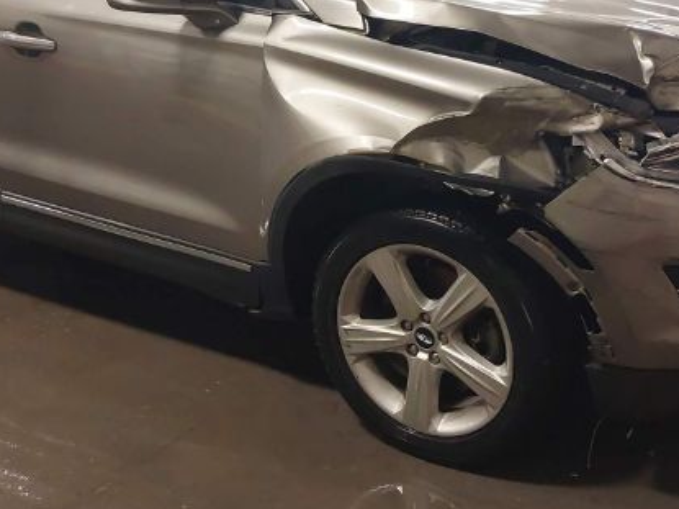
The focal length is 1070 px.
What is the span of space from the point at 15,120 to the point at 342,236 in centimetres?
120

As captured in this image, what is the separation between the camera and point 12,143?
3311 mm

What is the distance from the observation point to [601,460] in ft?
9.24

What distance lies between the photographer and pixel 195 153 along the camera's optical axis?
2.91 m

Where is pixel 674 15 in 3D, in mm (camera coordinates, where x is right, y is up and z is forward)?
(826, 588, 2596)

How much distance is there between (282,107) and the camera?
270cm

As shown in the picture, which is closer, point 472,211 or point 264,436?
point 472,211

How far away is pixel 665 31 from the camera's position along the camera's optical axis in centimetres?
245

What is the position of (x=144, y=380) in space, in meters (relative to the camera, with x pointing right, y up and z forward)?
(-0.59, -0.38, 3.27)

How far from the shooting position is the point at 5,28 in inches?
125

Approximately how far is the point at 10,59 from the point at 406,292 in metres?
1.45

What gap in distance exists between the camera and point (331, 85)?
2.62m

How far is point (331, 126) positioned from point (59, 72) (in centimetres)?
96

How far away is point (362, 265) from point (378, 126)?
376mm

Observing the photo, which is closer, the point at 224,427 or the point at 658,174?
the point at 658,174

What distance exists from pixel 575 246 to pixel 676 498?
753mm

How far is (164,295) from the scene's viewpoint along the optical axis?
3.84 meters

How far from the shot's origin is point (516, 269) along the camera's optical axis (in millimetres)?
2478

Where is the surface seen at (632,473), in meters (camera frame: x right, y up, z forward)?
(0.75, -0.55, 2.77)

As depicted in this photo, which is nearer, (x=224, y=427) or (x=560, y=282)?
(x=560, y=282)

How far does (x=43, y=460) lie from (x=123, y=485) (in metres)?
0.26
